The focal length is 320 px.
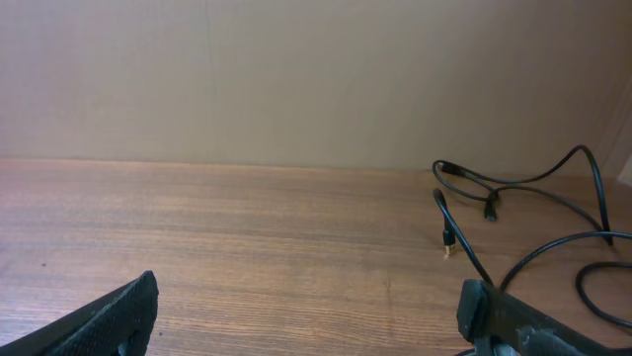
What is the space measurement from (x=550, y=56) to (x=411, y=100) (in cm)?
23.5

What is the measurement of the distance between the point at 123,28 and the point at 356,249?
0.543 meters

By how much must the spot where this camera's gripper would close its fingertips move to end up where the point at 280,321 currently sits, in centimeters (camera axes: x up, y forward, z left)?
(-10.6, 21.5, 3.1)

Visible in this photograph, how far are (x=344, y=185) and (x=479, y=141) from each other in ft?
0.902

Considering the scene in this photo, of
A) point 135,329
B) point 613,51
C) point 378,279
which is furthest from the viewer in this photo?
point 613,51

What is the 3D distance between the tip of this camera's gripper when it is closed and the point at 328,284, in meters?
0.275

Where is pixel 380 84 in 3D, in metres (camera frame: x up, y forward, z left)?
(0.164, 0.570, -0.121)

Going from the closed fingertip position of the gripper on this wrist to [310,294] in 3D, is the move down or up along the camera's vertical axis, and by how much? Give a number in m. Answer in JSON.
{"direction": "down", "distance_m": 0.090}

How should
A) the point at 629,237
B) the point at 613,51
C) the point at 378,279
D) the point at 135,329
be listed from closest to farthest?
the point at 135,329, the point at 378,279, the point at 629,237, the point at 613,51

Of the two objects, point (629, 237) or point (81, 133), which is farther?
point (81, 133)

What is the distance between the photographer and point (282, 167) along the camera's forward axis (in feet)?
2.102

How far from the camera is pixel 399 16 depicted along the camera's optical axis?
1.713 ft

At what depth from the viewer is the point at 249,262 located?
0.386 m

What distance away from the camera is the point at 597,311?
1.062 ft

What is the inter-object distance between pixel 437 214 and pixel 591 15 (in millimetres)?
401

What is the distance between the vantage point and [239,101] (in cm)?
59.8

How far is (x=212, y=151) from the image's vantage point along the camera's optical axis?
2.115 feet

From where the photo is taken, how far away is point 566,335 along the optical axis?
0.063 metres

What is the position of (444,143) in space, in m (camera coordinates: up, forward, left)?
(0.063, 0.611, -0.252)

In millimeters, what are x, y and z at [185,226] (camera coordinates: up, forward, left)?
(-70, 450, 180)

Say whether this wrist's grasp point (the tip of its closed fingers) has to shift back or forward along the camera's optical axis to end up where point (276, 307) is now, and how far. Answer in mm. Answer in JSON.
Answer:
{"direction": "forward", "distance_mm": 231}

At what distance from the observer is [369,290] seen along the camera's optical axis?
1.146 feet

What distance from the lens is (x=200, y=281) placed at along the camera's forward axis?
0.356 m

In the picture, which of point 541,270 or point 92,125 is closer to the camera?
point 541,270

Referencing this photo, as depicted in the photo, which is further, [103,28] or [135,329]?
[103,28]

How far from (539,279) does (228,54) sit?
22.21 inches

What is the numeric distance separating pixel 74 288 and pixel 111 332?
0.351 metres
